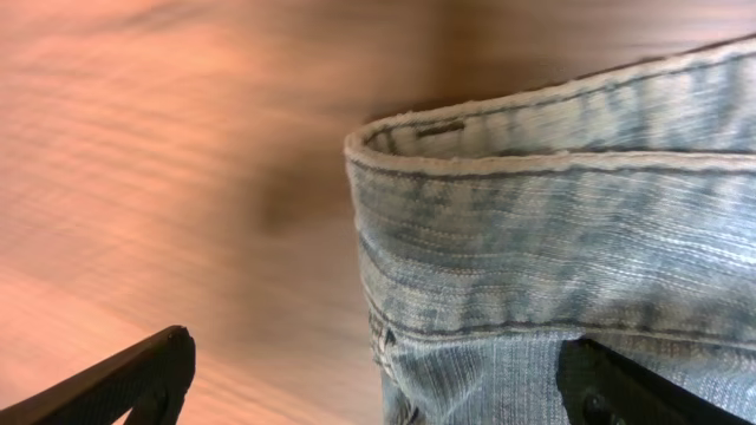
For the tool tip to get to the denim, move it 4.0 centimetres to the right, 3.8 centimetres up and 0.6 centimetres forward.
